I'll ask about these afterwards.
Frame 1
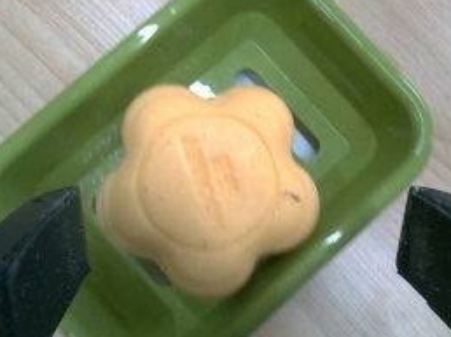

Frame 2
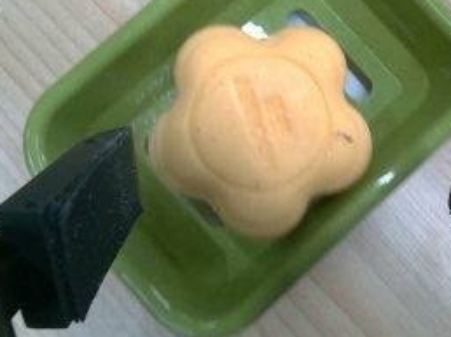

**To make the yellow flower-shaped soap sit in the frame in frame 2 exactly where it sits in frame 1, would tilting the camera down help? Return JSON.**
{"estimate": "no"}

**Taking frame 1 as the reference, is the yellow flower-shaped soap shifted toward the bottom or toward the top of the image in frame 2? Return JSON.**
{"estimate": "toward the top"}

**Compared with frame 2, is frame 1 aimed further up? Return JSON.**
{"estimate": "yes"}

